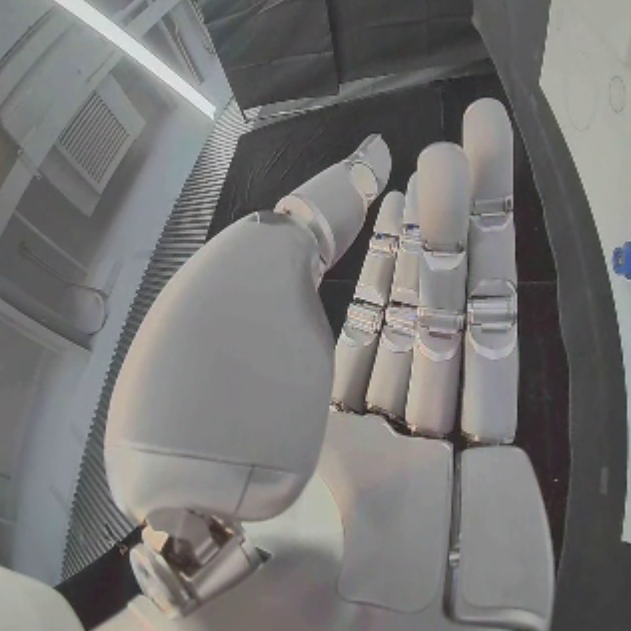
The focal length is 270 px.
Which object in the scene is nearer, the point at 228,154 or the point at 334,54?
the point at 334,54

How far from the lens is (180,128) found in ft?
5.915

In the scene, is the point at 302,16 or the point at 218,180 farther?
the point at 218,180

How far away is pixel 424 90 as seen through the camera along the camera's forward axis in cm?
93.7

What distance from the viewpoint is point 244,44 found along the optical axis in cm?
108.2

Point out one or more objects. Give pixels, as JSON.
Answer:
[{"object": "black table", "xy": [556, 352]}]

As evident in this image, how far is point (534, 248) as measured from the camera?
0.620m

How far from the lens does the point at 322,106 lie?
1186 millimetres

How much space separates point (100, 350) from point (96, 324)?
0.430 ft

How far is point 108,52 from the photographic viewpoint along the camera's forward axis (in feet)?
3.748

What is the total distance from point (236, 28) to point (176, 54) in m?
1.307

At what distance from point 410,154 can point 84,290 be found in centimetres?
185.0

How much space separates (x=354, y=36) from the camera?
0.925m

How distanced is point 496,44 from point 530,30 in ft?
0.548

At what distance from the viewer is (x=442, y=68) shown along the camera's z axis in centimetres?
90.8

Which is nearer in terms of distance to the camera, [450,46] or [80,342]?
[450,46]

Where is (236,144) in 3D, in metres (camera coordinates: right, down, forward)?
(-0.458, -0.774, 1.382)

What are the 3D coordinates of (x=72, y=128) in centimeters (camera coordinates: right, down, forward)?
(-157.6, -87.8, 114.1)
